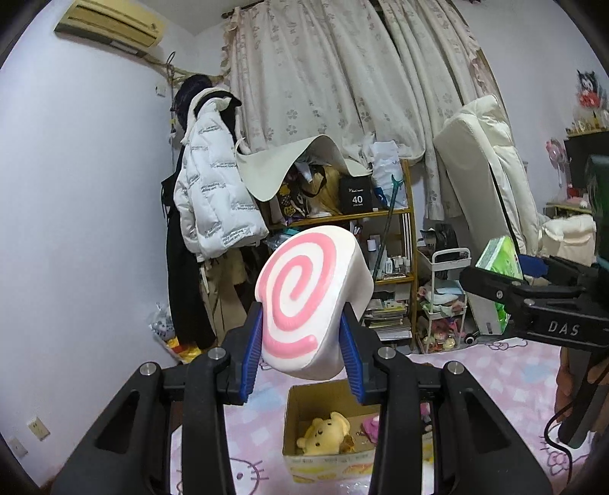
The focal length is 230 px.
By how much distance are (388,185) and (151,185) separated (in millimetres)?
1215

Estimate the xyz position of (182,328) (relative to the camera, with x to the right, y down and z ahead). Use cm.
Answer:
(-54.5, 37.2, 93.8)

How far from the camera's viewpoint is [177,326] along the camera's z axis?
3.069 ft

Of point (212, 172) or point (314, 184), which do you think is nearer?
point (212, 172)

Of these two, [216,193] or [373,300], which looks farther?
[373,300]

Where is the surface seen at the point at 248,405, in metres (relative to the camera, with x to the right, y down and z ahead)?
(-0.116, 0.349, 0.427)

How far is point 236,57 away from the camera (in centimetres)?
113.6

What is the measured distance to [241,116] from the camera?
45.15 inches

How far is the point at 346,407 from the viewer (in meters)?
0.343

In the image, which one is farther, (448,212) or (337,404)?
(448,212)

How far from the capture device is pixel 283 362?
9.4 cm

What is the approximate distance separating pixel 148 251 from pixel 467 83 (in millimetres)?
1980

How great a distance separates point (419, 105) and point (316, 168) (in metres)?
0.693

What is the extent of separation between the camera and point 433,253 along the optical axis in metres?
0.857

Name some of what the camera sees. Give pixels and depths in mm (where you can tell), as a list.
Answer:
- pink Hello Kitty bedspread (506,373)
- open cardboard box (301,404): 342 mm
- hanging white puffer jacket (213,202): 778 mm
- yellow plush bear (324,434): 279 mm
- cream mattress (491,190): 621 mm
- pink spiral (305,301): 102 mm

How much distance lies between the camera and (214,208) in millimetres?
774

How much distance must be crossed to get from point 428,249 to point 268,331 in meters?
1.085

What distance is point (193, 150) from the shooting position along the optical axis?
0.825 meters
